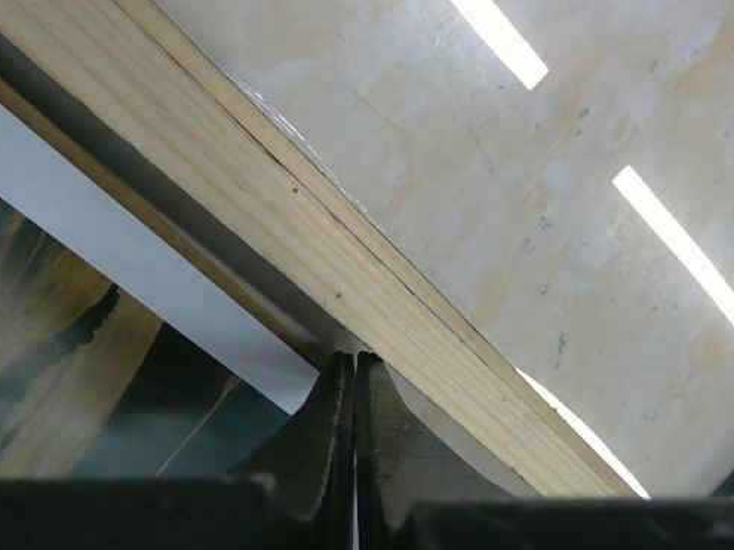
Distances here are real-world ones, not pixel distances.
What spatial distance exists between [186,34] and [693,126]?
133mm

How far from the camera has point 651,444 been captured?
0.709 ft

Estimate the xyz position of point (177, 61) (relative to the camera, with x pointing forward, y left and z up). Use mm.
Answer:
(117, 35, 39)

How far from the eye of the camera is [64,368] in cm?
12.6

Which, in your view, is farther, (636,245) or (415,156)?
(636,245)

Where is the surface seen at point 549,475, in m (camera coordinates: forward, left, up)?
(0.191, -0.054, -0.060)

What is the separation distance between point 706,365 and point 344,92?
0.156m

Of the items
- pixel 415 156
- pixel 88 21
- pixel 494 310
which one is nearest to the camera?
pixel 88 21

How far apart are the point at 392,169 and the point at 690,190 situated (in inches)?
3.65

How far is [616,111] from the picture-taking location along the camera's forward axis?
16.1cm

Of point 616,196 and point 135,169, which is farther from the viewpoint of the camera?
point 616,196

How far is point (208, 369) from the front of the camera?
0.137 m

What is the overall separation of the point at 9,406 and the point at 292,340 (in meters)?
0.059

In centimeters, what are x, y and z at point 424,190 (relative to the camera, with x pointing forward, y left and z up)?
(14.8, -1.3, 1.9)

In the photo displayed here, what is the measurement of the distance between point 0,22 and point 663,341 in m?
0.190

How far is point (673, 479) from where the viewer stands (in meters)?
0.228

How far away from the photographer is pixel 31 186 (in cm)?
11.2

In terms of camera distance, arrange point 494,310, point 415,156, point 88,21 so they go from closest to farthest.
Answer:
point 88,21, point 415,156, point 494,310

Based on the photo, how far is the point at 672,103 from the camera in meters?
0.167

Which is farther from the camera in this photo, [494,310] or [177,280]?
[494,310]

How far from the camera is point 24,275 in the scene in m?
0.117

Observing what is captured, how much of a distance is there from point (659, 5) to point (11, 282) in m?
0.156

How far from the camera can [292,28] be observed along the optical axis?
0.409 ft
